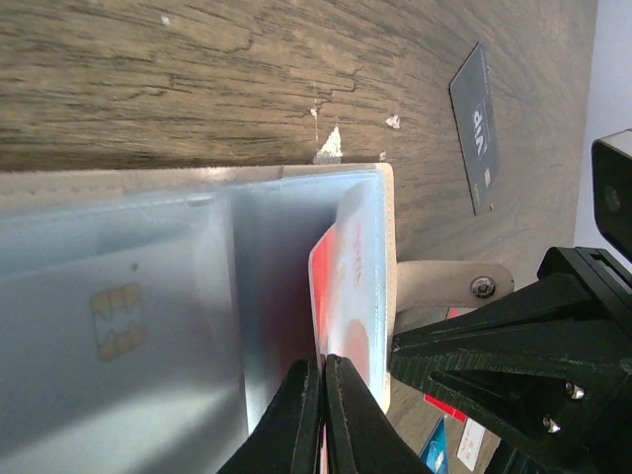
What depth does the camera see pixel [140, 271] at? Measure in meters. Around 0.07 m.
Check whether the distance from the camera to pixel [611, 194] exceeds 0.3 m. No
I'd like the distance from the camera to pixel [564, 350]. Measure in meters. 0.13 m or so.
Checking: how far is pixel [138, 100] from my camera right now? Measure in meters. Roughly 0.08 m.
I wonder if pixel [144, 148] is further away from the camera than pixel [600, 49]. No
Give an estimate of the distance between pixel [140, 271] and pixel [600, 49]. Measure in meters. Around 0.75 m, point to point.
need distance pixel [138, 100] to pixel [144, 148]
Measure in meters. They're about 0.01 m apart.
